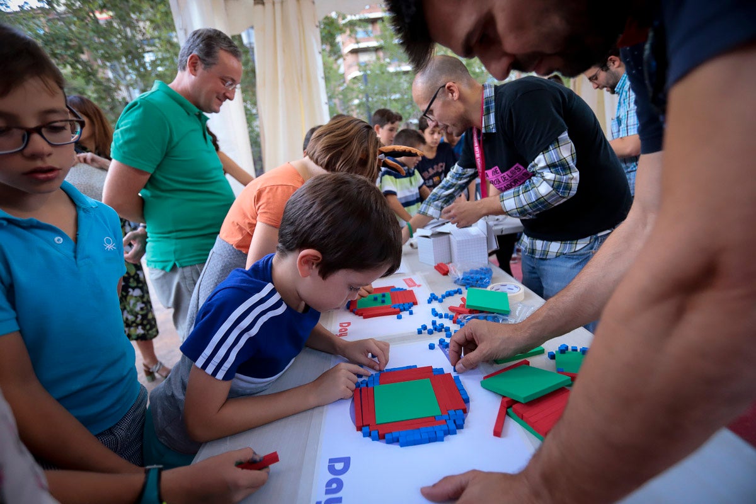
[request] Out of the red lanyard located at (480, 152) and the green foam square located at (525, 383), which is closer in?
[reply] Closer: the green foam square
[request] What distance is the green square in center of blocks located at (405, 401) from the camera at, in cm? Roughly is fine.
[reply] The camera is 74 cm from the green square in center of blocks located at (405, 401).
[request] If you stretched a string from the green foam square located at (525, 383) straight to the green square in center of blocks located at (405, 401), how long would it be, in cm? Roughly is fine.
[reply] Roughly 18 cm in a straight line.
